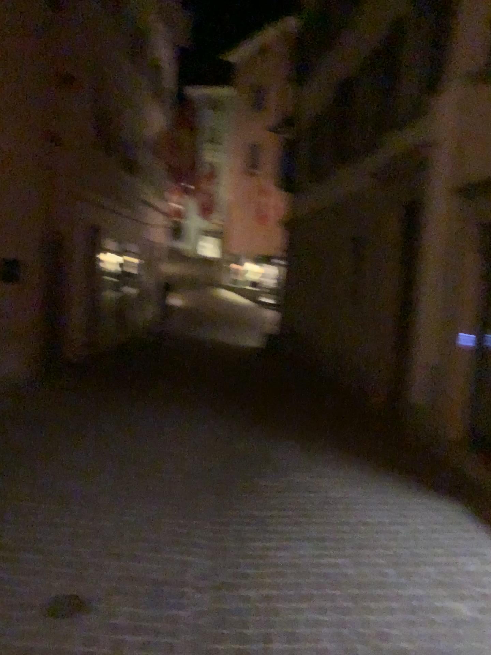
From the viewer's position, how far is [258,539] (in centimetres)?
338

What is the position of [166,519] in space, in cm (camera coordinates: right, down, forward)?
(-52, 131, 362)

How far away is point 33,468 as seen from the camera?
4.34 meters

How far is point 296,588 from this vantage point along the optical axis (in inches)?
112

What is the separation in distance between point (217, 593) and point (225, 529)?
719mm

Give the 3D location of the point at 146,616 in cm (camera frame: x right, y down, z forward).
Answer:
(-46, 139, 257)

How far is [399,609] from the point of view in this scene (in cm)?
269

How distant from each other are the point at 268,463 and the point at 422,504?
4.48ft

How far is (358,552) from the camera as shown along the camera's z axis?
3.22 meters

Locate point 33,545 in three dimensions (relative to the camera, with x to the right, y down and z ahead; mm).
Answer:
(-1218, 1295, 3162)

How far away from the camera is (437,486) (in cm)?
430

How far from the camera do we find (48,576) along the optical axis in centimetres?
286

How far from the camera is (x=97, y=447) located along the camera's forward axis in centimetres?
490

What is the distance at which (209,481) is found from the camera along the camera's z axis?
14.3ft
